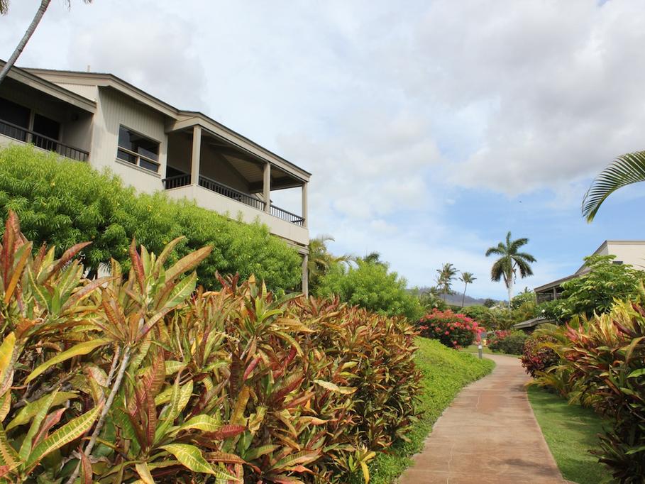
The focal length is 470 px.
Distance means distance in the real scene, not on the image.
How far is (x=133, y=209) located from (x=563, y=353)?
9512 millimetres

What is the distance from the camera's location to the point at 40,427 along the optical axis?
50.5 inches

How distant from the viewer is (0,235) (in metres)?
9.19

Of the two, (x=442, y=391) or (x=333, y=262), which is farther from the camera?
(x=333, y=262)

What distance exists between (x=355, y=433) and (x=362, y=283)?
18.4 m

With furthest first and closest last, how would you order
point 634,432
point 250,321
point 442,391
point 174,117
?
point 174,117 → point 442,391 → point 634,432 → point 250,321

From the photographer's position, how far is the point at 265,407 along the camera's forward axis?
2343mm

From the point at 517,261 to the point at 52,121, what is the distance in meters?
61.5

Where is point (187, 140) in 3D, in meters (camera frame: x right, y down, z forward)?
(-5.78, -4.33, 20.03)

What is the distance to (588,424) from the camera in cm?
835

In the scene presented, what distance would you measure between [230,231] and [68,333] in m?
12.8

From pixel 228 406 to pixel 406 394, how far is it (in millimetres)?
4263

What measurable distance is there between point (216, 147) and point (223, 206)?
459 centimetres

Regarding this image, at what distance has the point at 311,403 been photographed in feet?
10.4

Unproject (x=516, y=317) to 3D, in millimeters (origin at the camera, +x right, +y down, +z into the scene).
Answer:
(21577, 8432, 53524)

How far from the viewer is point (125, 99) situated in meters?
16.1

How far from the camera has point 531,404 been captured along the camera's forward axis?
10.5 metres

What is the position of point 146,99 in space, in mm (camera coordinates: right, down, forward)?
(-6191, -5026, 16406)

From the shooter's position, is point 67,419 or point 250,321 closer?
point 67,419

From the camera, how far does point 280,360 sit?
2500 mm

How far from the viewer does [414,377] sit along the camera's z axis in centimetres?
659

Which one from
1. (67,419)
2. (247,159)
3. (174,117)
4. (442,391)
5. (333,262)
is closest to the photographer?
(67,419)

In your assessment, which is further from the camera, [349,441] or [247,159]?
[247,159]
